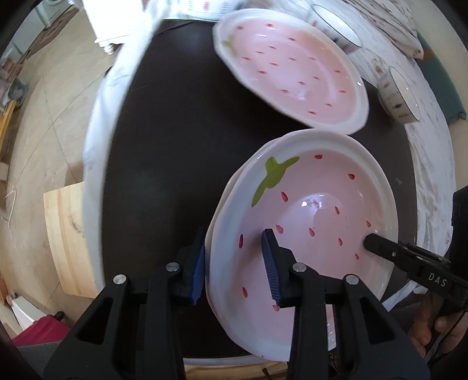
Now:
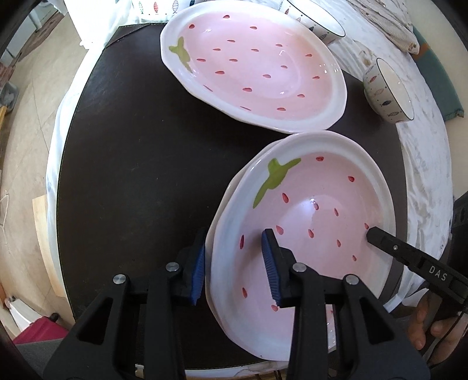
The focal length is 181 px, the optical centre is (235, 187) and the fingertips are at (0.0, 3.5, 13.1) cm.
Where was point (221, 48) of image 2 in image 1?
[263, 52]
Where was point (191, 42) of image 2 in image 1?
[238, 42]
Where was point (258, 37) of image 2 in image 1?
[295, 48]
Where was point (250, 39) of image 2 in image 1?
[288, 49]
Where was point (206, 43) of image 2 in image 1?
[250, 45]
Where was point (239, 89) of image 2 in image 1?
[277, 89]
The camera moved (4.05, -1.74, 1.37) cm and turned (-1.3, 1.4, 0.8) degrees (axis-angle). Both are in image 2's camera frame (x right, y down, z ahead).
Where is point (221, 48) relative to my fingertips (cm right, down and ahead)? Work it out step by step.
Match in image 1: (263, 52)
Lens distortion: too large to triangulate
Depth ≈ 14.5 cm
Right of the camera ≈ -1.4 cm
Down from the camera ≈ -14.4 cm
Offset = (right, down, depth) - fingertips = (-1.4, -14.4, 14.5) - (0.0, 3.5, 13.1) = (-1.4, -17.9, 1.4) cm
Between the fingers? no
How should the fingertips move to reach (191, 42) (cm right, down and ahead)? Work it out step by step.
Match in image 1: (238, 42)
Lens distortion: too large to triangulate
Depth ≈ 13.2 cm
Right of the camera ≈ -4.3 cm
Down from the camera ≈ -14.4 cm
Offset = (right, down, depth) - fingertips = (-4.3, -14.4, 13.2) - (0.0, 3.5, 13.1) = (-4.3, -17.9, 0.1) cm
Between the fingers? no
